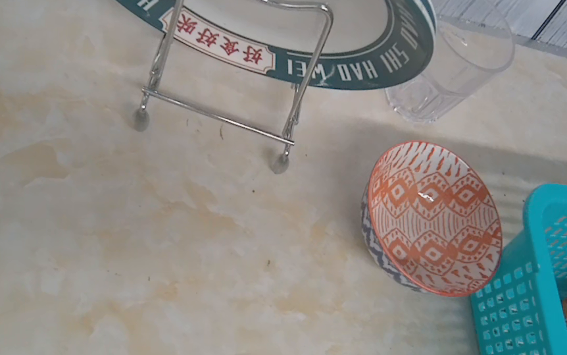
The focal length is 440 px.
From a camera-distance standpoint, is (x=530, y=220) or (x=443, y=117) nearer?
(x=530, y=220)

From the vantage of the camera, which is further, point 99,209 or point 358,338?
point 358,338

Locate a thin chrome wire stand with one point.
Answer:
(219,113)

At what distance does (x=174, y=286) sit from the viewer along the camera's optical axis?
0.293m

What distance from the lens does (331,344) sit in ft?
1.034

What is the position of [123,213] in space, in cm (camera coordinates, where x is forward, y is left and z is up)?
(30.2, 11.1, -2.4)

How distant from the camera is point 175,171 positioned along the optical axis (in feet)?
1.075

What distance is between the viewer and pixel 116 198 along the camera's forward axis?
11.97 inches

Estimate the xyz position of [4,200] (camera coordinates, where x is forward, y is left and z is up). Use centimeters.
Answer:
(27.9, 18.0, -1.5)

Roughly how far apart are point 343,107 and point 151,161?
0.181 metres

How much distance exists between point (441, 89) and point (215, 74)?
192 mm

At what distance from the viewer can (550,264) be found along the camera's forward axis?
279mm

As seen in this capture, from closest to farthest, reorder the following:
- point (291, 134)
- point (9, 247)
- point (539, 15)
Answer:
1. point (9, 247)
2. point (291, 134)
3. point (539, 15)

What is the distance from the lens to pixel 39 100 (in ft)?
1.031

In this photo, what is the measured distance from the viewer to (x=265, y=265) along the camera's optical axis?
322 mm

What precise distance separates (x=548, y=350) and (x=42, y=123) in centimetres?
35.6

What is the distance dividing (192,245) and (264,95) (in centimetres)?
14.2

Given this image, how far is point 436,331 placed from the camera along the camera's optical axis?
350 mm
